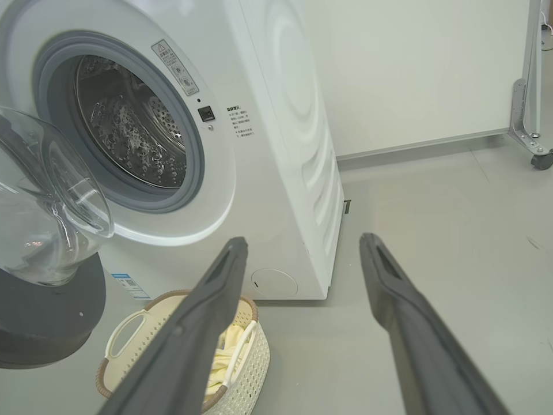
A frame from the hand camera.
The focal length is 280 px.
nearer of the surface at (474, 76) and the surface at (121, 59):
the surface at (121, 59)
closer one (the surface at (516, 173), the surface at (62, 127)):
the surface at (62, 127)
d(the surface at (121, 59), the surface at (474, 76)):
96.8 centimetres
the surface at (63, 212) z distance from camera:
42.2 centimetres
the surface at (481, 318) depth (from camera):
50.6 centimetres
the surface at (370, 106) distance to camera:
97.4 centimetres
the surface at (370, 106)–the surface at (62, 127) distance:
86.0 centimetres
